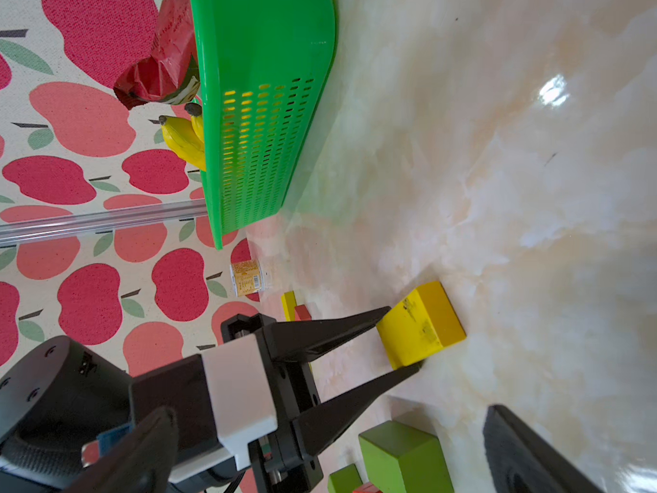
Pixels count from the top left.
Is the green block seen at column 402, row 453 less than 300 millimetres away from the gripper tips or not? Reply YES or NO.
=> YES
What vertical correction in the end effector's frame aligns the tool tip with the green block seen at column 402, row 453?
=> 0.100 metres down
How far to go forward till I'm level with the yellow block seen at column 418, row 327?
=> about 0.075 metres
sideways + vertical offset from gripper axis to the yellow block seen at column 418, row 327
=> 0.049 metres to the right; 0.029 metres down
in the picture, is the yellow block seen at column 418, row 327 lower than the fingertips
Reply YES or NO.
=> NO
